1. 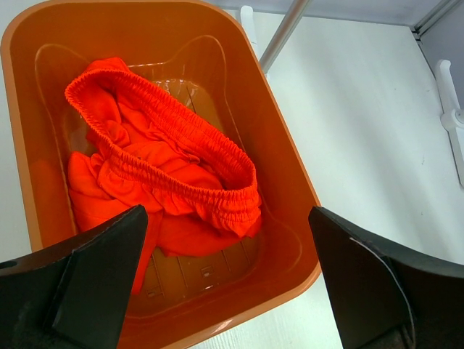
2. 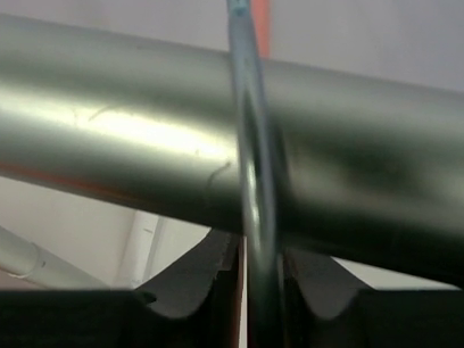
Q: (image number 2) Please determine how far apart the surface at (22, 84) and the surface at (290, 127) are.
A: Approx. 0.058m
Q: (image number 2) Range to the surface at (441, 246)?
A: Approx. 0.085m
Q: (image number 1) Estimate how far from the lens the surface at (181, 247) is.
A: Approx. 0.374m
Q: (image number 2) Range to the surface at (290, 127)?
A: Approx. 0.091m
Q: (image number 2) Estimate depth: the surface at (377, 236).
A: Approx. 0.088m
